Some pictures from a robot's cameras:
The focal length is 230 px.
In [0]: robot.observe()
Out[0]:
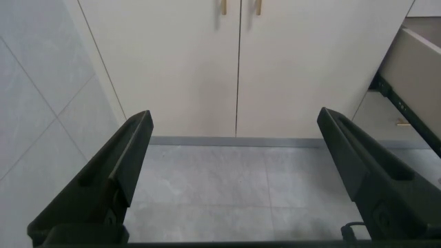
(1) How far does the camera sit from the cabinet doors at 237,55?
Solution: Approximately 624 mm.
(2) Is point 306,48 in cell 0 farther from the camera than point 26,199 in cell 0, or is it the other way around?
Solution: Point 306,48 in cell 0 is farther.
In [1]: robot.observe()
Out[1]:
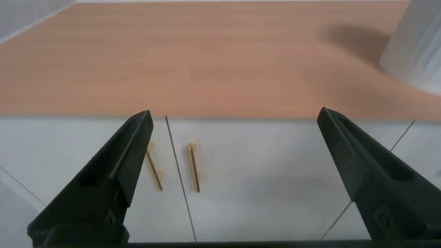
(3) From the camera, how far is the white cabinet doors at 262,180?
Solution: The white cabinet doors at 262,180 sits about 467 mm away.
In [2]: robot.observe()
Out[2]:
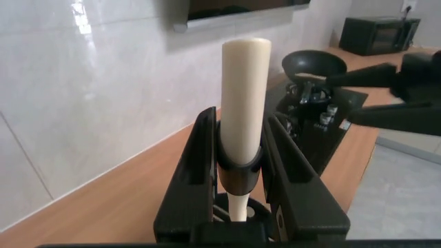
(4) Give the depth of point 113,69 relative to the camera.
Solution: 569 mm.
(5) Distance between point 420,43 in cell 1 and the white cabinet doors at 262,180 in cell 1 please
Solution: It comes to 342 mm.
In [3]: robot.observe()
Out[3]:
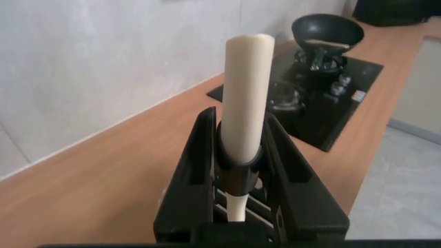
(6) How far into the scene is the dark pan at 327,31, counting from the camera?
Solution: 935 mm or so.
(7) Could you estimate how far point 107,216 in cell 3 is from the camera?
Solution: Point 107,216 in cell 3 sits about 405 mm away.
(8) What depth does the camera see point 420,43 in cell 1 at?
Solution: About 328 mm.
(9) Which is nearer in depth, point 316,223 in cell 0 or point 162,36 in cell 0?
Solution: Point 162,36 in cell 0 is nearer the lens.
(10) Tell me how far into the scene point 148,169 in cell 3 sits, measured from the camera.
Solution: 497 mm or so.
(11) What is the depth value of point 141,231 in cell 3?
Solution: Point 141,231 in cell 3 sits about 385 mm away.
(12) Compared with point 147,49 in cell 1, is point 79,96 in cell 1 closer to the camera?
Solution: Yes.
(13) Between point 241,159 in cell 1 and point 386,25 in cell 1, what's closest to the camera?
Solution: Closer: point 241,159 in cell 1
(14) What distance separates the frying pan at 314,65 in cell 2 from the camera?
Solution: About 1041 mm from the camera.
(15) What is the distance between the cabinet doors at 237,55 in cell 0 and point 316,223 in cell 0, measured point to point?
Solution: It comes to 603 mm.
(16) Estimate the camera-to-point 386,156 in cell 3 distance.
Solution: I'd estimate 1458 mm.
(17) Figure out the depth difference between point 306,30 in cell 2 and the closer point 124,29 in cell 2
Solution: 677 mm behind.
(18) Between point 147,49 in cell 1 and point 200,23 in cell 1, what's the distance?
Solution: Around 189 mm, point to point.
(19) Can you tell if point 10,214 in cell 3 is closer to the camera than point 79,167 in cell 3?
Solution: Yes.
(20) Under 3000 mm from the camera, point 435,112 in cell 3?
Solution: Yes.
